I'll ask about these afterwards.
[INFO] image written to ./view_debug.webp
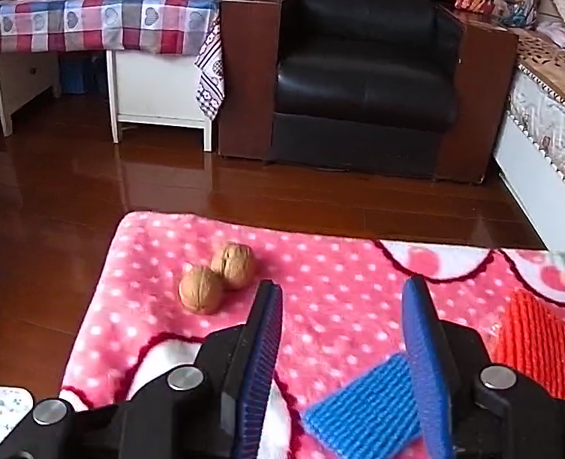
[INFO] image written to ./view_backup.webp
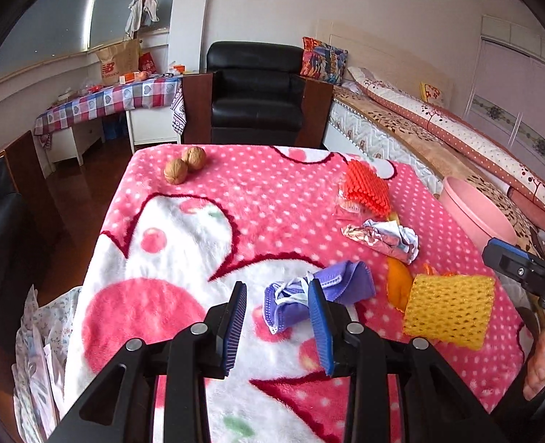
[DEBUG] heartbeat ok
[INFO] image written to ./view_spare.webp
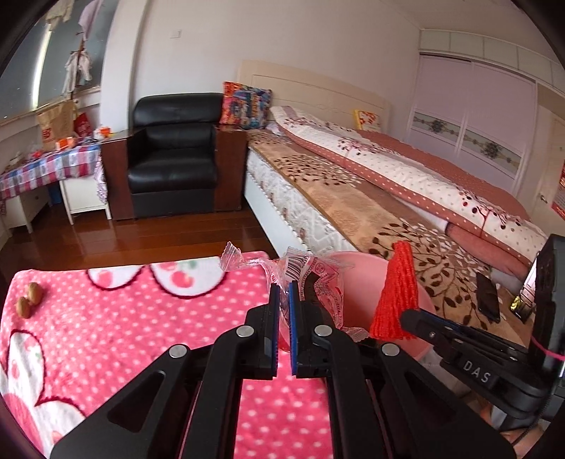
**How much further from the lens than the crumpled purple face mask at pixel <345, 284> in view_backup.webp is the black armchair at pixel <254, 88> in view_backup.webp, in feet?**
4.2 feet

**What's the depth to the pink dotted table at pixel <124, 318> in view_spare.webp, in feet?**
0.7 feet

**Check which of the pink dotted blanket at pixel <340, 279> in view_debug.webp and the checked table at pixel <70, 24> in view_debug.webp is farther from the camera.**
the checked table

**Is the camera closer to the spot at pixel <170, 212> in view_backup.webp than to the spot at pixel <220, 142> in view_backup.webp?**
yep

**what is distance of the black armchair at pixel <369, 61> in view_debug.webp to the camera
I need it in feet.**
4.5 feet

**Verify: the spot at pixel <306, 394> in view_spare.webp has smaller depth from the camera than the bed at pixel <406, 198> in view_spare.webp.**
yep

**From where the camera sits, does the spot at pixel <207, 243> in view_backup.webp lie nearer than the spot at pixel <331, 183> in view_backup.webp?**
yep

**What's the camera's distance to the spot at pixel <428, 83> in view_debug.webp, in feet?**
4.3 feet

